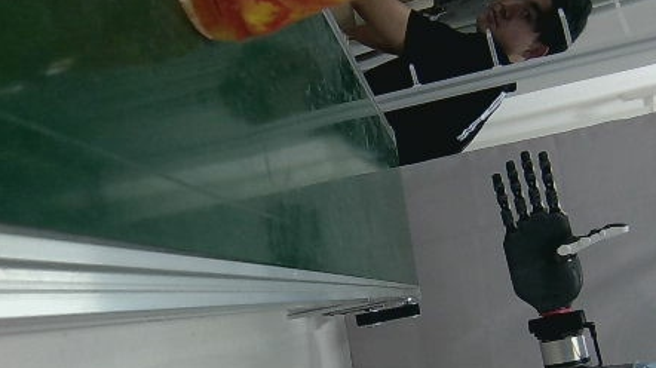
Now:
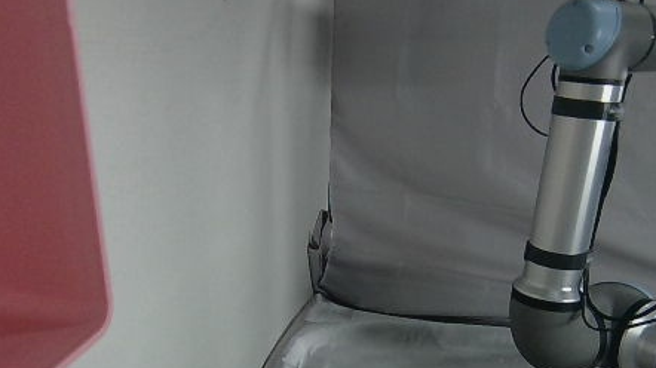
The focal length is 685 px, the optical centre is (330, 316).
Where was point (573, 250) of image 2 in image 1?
out of view
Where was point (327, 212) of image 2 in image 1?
out of view
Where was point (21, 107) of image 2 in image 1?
out of view
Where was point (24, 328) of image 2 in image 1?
out of view
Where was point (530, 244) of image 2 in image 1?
out of view
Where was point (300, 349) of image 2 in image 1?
out of view
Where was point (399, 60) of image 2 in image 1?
out of view
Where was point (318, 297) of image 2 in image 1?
out of view
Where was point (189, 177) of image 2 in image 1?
out of view
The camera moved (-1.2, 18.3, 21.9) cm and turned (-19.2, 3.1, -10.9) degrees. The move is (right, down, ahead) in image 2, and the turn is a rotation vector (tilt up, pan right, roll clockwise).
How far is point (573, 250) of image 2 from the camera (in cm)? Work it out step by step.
In image 1: out of view, so can't triangulate
Depth by eye ≈ 86.5 cm
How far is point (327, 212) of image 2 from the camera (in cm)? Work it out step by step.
In image 1: out of view, so can't triangulate
Depth by eye ≈ 136.0 cm
